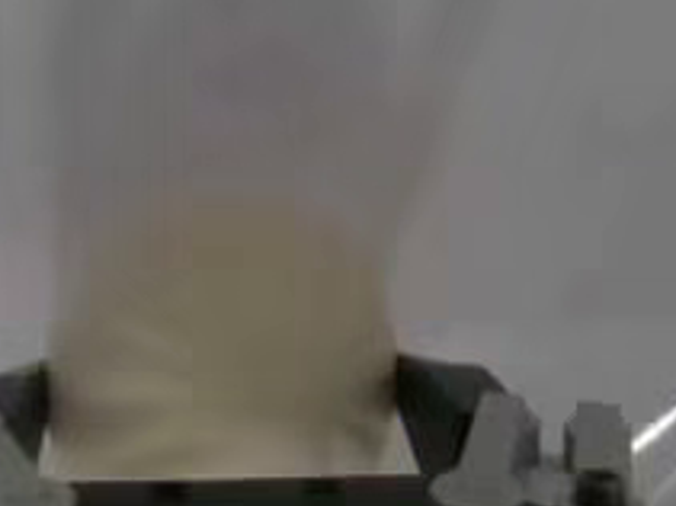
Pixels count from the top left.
Prompt: Compute the depth of point (350, 68) in camera coordinates.
Response: around 24.8 centimetres

Prompt: I'd like the distance from the camera to point (472, 280).
Response: around 26.8 centimetres

Prompt: Tell me how far into the scene the bun at (225, 337) sits, measured from the camera.
Response: around 23.2 centimetres

Prompt: Let me know the depth of point (277, 56).
Response: around 24.3 centimetres

